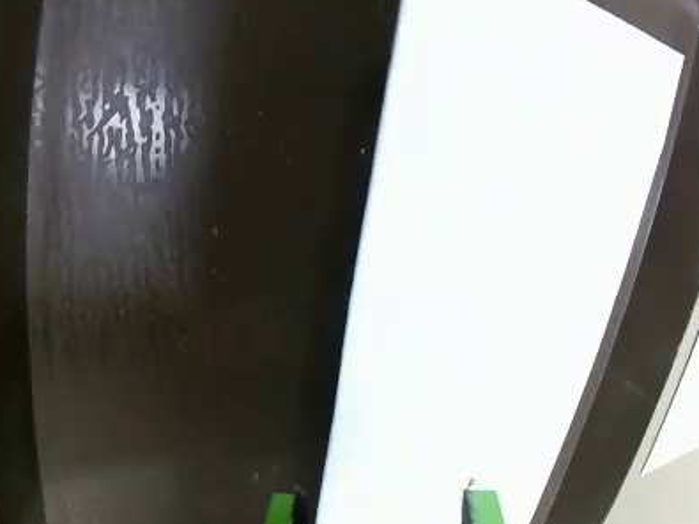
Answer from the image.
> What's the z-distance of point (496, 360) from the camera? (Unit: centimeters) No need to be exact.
24 cm.
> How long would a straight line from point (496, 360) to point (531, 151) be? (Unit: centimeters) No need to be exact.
8 cm.
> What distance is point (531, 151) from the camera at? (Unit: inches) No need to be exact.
8 in.
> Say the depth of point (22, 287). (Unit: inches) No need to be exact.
5 in.
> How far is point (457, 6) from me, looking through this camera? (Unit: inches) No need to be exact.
7 in.
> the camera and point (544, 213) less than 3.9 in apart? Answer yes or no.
No.
